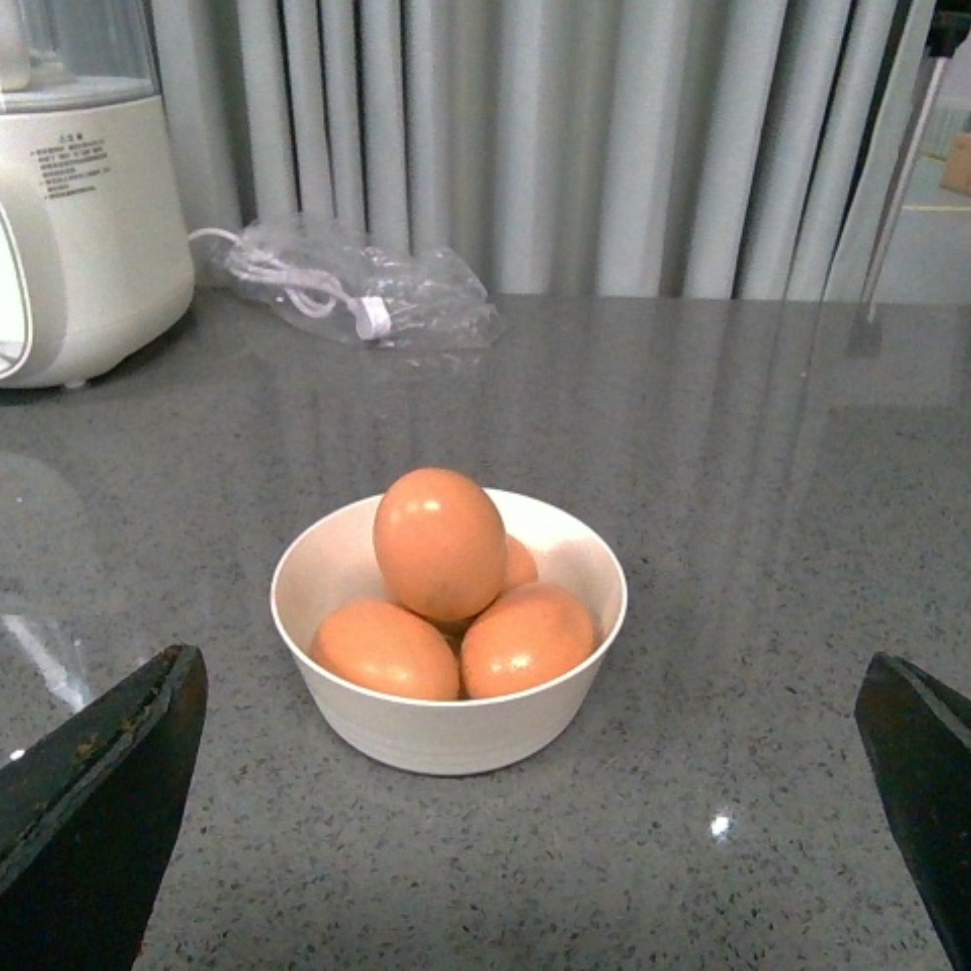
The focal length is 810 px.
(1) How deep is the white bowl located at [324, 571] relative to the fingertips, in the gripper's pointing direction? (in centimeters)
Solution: Roughly 16.7 cm ahead of the tips.
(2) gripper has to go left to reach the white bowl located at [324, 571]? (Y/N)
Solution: Y
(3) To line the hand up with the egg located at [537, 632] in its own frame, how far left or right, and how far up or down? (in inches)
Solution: It's 0.7 in to the right and 3.8 in down in the gripper's frame.
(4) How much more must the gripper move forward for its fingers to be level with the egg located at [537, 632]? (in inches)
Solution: 4.9 in forward.
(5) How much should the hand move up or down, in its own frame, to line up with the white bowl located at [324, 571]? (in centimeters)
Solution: You'd move 10.3 cm down.
